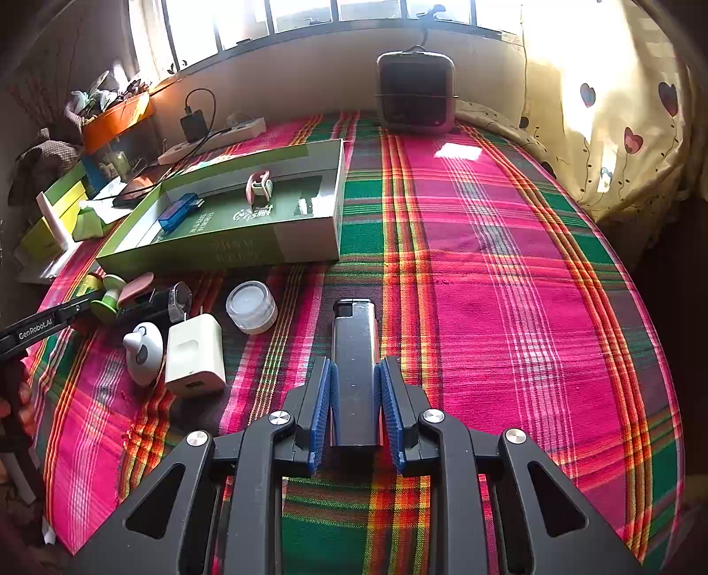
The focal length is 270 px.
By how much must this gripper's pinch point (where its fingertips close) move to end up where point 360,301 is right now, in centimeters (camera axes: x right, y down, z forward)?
(0.4, -3.4, 1.5)

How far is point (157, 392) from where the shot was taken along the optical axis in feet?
0.420

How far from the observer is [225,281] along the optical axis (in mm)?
182

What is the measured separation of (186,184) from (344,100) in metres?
0.392

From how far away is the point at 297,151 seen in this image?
0.835 ft

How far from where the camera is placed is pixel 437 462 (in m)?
0.062

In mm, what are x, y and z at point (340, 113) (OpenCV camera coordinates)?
(-23, -384, 479)

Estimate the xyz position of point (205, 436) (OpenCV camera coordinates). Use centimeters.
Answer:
(-4.4, 4.2, 6.5)

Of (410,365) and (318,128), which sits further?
(318,128)

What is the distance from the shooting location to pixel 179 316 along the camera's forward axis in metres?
0.152

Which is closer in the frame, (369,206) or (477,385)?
(477,385)

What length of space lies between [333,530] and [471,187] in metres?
0.284

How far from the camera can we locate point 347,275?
0.566 ft

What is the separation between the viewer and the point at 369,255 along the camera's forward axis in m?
0.182

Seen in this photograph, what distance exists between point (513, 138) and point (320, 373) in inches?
18.72

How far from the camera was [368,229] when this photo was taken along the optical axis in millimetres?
201

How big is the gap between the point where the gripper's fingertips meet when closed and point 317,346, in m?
0.026

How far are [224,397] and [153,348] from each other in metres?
0.054

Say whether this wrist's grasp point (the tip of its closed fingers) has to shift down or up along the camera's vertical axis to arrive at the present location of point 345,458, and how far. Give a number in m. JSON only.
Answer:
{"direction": "down", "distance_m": 0.034}

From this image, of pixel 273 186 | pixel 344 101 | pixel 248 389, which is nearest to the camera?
pixel 248 389

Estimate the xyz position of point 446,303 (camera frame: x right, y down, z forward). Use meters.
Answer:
(0.054, 0.004, 0.151)

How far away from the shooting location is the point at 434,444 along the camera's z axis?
0.069 meters

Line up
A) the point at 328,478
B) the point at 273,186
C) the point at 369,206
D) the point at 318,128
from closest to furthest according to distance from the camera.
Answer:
the point at 328,478 → the point at 369,206 → the point at 273,186 → the point at 318,128

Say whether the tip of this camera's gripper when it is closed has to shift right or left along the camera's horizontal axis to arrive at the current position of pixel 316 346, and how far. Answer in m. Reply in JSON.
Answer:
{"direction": "left", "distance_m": 0.020}

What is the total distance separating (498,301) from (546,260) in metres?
0.067

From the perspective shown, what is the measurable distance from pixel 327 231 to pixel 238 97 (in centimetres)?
58.0

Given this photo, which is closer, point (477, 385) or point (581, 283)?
point (477, 385)
